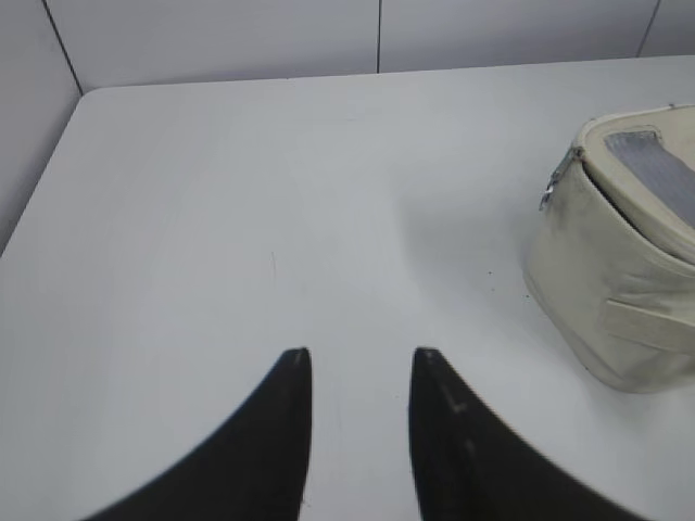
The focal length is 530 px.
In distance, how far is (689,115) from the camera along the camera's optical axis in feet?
1.250

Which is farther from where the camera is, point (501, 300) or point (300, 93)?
point (300, 93)

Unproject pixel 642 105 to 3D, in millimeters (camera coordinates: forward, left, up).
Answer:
(650, -355, 165)

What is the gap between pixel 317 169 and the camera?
22.47 inches

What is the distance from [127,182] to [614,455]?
496 millimetres

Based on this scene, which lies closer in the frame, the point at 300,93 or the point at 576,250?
the point at 576,250

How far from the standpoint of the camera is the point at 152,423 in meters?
0.378

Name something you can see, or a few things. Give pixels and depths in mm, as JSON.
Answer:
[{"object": "bag", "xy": [608, 282], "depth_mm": 353}]

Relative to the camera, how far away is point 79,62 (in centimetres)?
68.6

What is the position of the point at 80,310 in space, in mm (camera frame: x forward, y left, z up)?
(445, 221, -57)

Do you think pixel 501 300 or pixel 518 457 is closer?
pixel 518 457

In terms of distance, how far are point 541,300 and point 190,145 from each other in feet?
1.322

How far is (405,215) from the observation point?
0.522m

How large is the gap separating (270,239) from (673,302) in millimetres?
323

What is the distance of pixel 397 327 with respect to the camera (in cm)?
43.1

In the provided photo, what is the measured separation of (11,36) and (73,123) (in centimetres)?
10.8

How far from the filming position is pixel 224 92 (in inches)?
26.67

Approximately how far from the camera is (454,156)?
1.915 feet
